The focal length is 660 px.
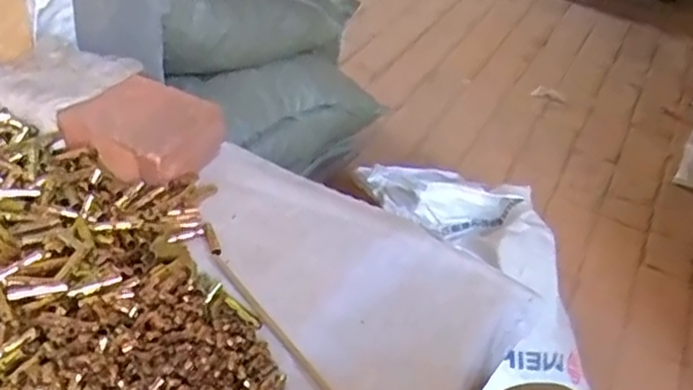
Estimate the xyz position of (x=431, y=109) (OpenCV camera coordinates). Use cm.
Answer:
(21.3, -21.3, 164.9)

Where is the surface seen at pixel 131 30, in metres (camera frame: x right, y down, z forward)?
(-0.272, -0.208, 0.835)

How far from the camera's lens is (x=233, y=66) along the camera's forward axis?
1026 mm

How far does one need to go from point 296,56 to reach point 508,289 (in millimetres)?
667

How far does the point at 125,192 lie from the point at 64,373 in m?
0.23

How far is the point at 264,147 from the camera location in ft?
3.63

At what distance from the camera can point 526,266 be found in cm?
107.0

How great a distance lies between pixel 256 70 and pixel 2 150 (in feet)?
1.72

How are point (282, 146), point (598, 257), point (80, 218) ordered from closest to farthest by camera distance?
point (80, 218), point (282, 146), point (598, 257)

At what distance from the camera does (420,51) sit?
1718mm

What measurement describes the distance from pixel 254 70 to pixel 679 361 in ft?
3.22

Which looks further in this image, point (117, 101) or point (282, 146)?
point (282, 146)

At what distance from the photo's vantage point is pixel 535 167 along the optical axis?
158.3 centimetres

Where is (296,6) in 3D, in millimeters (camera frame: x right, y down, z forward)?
(-82, -308, 1077)

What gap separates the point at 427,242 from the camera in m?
0.62

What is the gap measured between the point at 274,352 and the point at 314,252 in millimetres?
103

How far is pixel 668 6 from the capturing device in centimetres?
217.1

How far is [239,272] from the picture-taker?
0.55 meters

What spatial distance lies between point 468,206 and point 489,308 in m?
0.62

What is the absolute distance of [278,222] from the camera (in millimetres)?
603

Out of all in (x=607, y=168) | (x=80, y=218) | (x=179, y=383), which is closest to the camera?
(x=179, y=383)

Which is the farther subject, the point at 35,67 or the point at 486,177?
the point at 486,177
